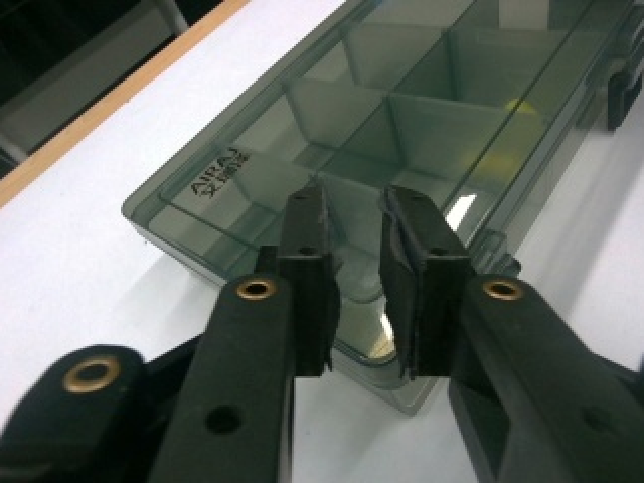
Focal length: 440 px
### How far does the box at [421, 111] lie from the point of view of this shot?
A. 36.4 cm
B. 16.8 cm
B. 16.8 cm

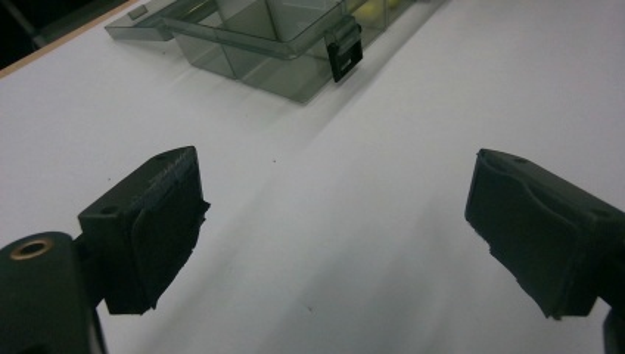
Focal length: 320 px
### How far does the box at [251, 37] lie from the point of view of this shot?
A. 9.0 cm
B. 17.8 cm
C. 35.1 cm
B. 17.8 cm

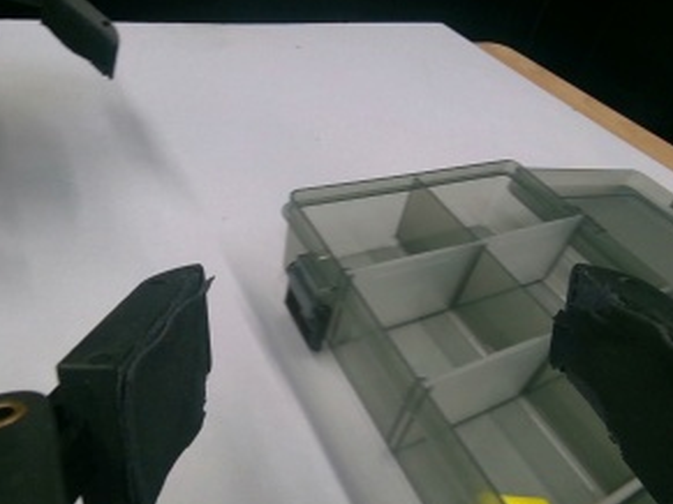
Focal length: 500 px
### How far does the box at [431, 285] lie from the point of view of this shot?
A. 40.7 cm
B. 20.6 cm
B. 20.6 cm

